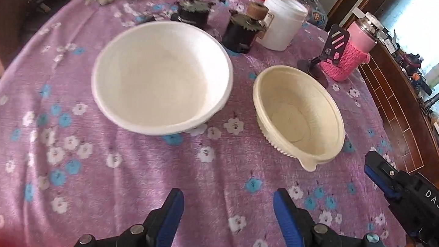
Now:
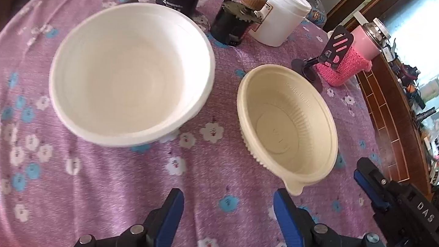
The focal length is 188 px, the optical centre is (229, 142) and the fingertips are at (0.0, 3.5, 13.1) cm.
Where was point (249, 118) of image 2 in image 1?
[265, 112]
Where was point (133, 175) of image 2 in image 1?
[170, 163]
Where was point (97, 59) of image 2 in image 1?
[129, 69]
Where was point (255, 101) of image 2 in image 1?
[269, 98]
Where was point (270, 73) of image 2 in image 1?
[278, 73]
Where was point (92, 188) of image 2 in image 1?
[132, 177]
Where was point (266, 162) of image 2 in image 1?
[282, 148]
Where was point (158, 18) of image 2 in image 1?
[178, 34]
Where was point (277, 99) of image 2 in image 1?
[287, 95]
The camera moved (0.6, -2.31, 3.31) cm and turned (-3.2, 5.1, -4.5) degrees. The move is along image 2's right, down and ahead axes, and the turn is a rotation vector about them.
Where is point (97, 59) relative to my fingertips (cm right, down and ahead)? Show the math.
In image 1: (129, 69)
Lens distortion: too large to triangulate
Depth by eye ≈ 14.0 cm
Right of the camera ≈ -13.3 cm
Down from the camera ≈ -8.4 cm
From the fingertips = (right, down, depth) - fingertips = (-13.3, -8.4, 14.0) - (0.0, 3.5, 13.1) = (-13.3, -11.9, 0.9) cm
Between the fingers? no
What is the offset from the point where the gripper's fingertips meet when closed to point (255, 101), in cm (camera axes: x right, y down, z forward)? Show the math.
In image 1: (269, 98)
Lens distortion: small
With the camera's turn undone = (269, 98) rotated by (3.2, -5.1, 4.5) degrees = (256, 90)
Parallax in y = 90 - 101 = -11 px
Pixels from centre = 90 - 142 = -52 px
Depth = (focal length × move down - pixels from centre × move ahead) / parallax = (188 × (-2.31) - (-52) × 3.31) / (-11) = (-434.28 - (-172.12)) / (-11) = -262.16 / (-11) = 23.8 cm
Right of the camera ≈ 3.5 cm
Down from the camera ≈ -5.4 cm
From the fingertips = (right, down, depth) - fingertips = (3.5, -5.4, 23.8) - (0.0, 3.5, 13.1) = (3.5, -8.9, 10.7) cm
Between the fingers? no
